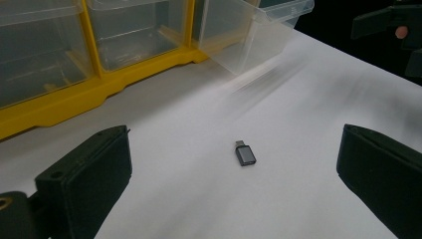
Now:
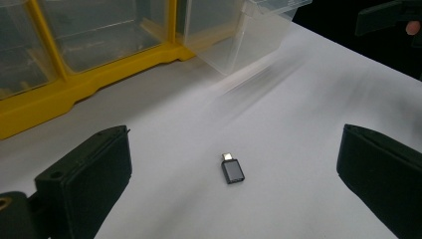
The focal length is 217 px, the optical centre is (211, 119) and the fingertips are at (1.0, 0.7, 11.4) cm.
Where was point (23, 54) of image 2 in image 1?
[63, 55]
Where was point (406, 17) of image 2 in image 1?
[395, 23]
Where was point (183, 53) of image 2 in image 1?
[197, 56]
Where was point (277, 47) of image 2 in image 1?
[280, 51]
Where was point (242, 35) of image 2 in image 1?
[251, 39]
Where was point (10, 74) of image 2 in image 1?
[57, 71]
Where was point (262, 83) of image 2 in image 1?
[268, 82]
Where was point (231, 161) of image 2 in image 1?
[244, 147]
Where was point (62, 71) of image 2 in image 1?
[99, 69]
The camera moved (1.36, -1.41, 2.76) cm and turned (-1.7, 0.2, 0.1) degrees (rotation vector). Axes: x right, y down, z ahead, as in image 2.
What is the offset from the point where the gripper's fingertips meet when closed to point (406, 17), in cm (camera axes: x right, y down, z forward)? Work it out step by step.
In image 1: (395, 23)
Lens distortion: small
Without the rotation = (395, 23) rotated by (1.7, -0.2, -0.1) degrees = (396, 15)
Disparity in x = 396 - 406 = -10 px
Pixels from centre = 396 - 211 = 185 px
Depth = (focal length * move right - pixels from centre * move ahead) / disparity = (217 * 1.36 - 185 * 2.76) / (-10) = (295.12 - 510.6) / (-10) = -215.48 / (-10) = 21.5 cm
Right of the camera: about 19.5 cm
Down from the camera: about -10.3 cm
From the fingertips = (right, down, depth) - fingertips = (19.5, -10.3, 21.5) - (1.0, 0.7, 11.4) = (18.5, -11.0, 10.1) cm
Would closing now pinch that exact spot? no
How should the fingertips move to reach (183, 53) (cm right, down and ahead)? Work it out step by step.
In image 1: (197, 56)
Lens distortion: small
Without the rotation = (197, 56) rotated by (1.7, -0.2, -0.1) degrees = (196, 49)
Disparity in x = 196 - 183 = 13 px
Pixels from centre = 196 - 211 = -15 px
Depth = (focal length * move right - pixels from centre * move ahead) / disparity = (217 * 1.36 - (-15) * 2.76) / 13 = (295.12 - (-41.4)) / 13 = 336.52 / 13 = 25.9 cm
Right of the camera = (x - centre x) * depth / focal length = (183 - 211) * 25.9 / 217 = -3.3 cm
Down from the camera = (y - centre y) * depth / focal length = (53 - 119) * 25.9 / 217 = -7.9 cm
From the fingertips = (right, down, depth) - fingertips = (-3.3, -7.9, 25.9) - (1.0, 0.7, 11.4) = (-4.3, -8.6, 14.5) cm
Would closing now pinch that exact spot? no
